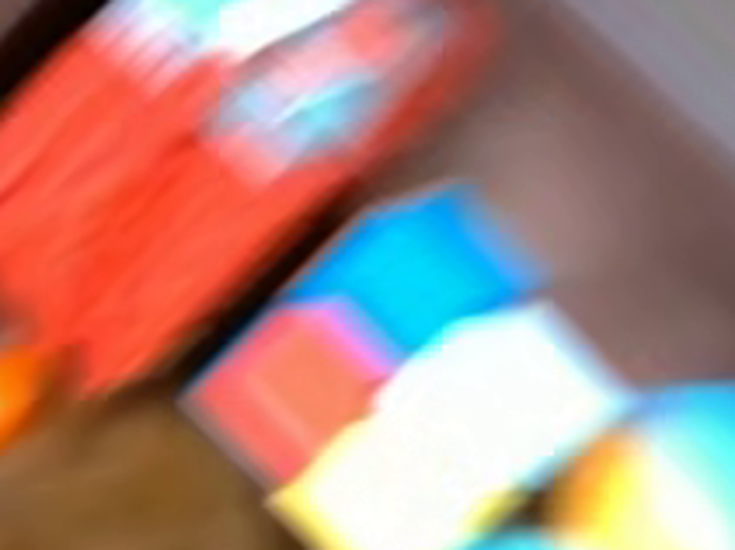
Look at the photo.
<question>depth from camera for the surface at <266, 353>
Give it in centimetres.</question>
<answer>Depth: 19.9 centimetres.</answer>
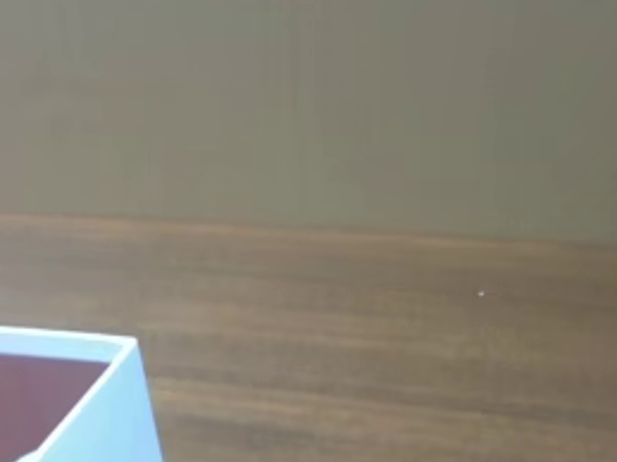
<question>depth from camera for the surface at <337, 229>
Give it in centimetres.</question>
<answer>Depth: 65.7 centimetres.</answer>
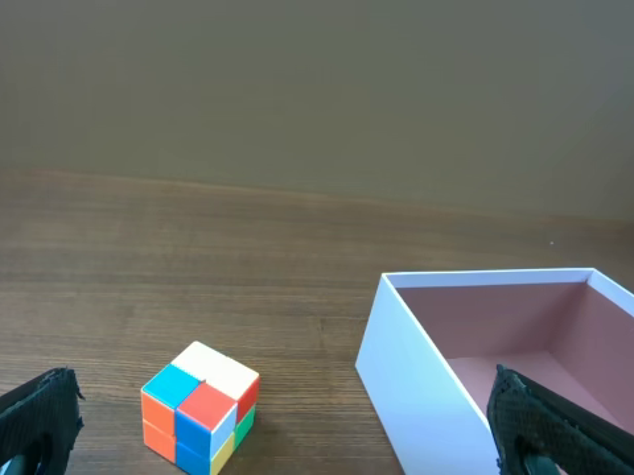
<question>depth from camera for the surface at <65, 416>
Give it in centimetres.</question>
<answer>Depth: 8.6 centimetres.</answer>
